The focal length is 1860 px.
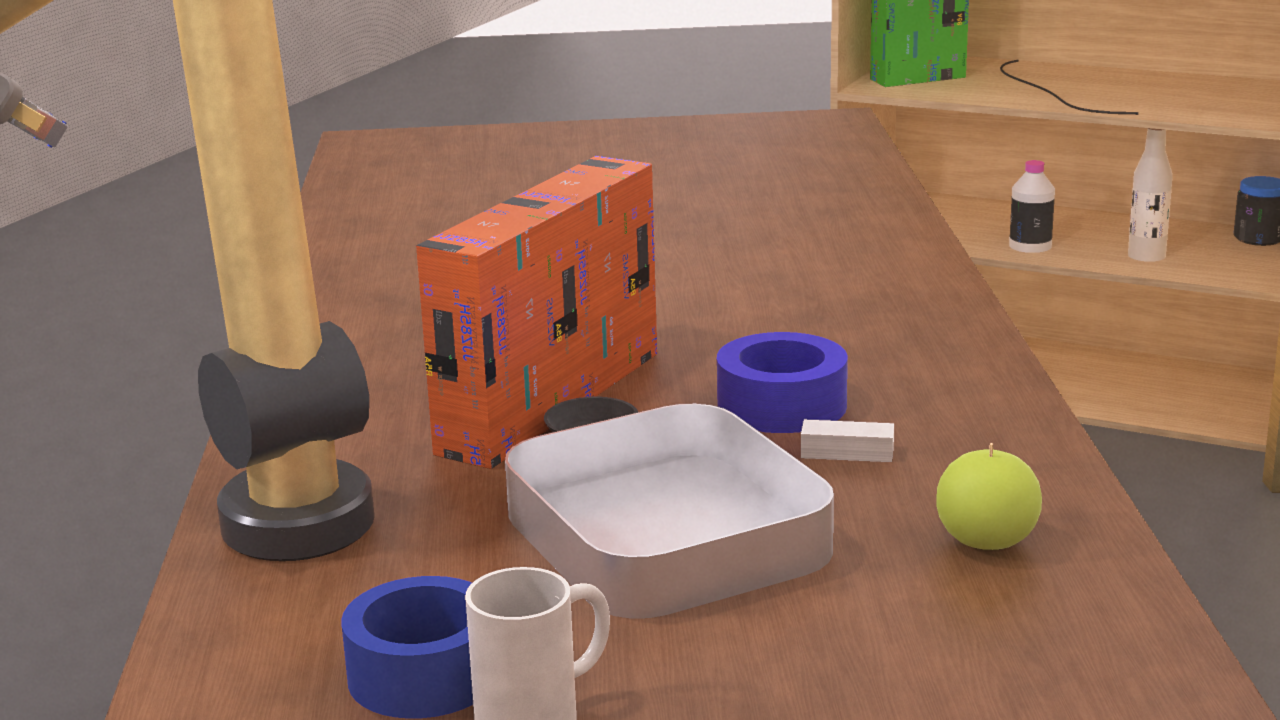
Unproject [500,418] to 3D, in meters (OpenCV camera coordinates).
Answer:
(-0.117, 0.049, 1.556)

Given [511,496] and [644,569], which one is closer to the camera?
[644,569]

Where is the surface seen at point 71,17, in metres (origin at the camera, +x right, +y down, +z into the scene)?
(-1.318, -0.794, 4.308)

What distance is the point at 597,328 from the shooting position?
1.67m

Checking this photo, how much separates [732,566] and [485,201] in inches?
39.07

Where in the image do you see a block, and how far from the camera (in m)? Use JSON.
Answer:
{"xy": [847, 440], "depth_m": 1.548}

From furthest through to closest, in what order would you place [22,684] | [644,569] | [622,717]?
1. [22,684]
2. [644,569]
3. [622,717]

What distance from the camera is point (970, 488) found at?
1.37 metres

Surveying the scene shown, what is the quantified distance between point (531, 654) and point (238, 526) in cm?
36.0

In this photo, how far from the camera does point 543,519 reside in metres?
1.40

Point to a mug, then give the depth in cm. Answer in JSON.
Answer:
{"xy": [528, 647], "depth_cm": 115.2}

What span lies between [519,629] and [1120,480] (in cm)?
191.0

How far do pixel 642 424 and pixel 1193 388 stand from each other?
187.0cm

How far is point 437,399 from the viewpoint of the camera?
1561mm

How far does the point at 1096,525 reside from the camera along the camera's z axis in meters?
1.44

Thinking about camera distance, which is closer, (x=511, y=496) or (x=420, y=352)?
(x=511, y=496)

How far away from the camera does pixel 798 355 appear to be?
1679 mm

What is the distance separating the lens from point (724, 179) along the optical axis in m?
2.29

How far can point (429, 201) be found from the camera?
7.372 ft
